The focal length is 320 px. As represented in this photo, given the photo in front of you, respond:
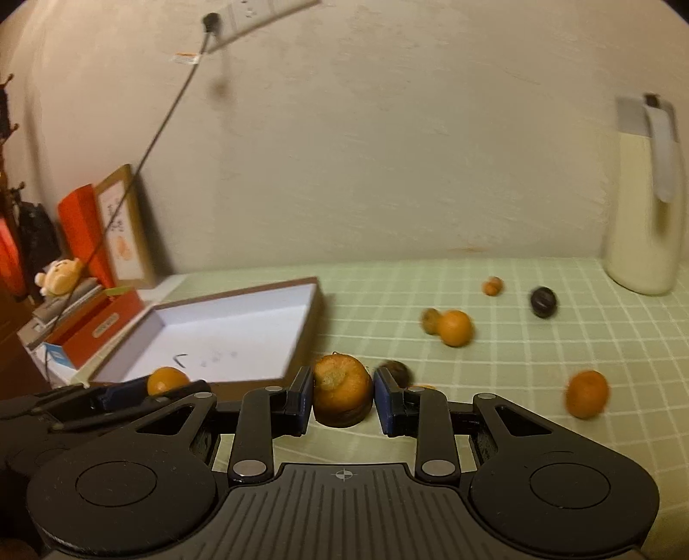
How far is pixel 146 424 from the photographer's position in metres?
0.07

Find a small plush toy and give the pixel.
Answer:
(60, 276)

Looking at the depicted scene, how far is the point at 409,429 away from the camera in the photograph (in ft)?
0.31

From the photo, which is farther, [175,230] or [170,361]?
[175,230]

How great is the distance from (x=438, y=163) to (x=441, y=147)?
2.7cm

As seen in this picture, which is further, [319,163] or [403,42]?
[319,163]

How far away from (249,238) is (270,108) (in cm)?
28.4

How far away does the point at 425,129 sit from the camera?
1.462 feet

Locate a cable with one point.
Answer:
[151, 147]

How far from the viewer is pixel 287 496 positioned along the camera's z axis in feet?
0.16

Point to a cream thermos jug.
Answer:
(642, 207)

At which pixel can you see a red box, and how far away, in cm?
[97, 328], 52.7 cm

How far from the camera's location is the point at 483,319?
1.201 feet

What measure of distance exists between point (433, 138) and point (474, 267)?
0.700ft

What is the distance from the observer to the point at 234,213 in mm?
659

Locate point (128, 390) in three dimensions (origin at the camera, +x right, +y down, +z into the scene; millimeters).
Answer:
(-151, 66, 182)

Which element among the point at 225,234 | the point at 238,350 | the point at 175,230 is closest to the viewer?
the point at 238,350

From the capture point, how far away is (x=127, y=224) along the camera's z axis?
2.380 ft

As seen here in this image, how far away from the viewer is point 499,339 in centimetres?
32.9

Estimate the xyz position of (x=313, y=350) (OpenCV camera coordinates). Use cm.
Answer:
(-3.8, 6.5, 39.4)

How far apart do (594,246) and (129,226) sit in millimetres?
1062
